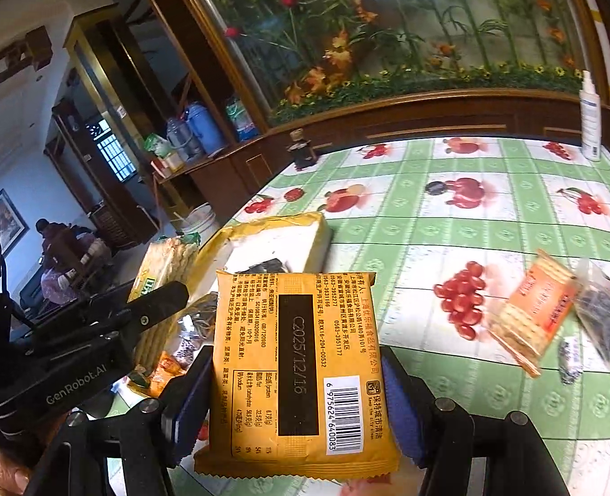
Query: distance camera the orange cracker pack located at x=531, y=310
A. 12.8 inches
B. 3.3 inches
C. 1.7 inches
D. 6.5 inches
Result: D. 6.5 inches
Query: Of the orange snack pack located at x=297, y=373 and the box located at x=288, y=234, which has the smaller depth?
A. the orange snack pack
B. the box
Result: A. the orange snack pack
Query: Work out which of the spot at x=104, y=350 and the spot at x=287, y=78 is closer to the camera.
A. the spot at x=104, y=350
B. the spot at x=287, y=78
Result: A. the spot at x=104, y=350
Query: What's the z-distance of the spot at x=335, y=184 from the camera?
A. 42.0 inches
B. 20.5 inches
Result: B. 20.5 inches
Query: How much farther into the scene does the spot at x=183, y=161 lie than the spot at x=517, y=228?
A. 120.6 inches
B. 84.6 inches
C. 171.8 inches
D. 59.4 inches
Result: D. 59.4 inches
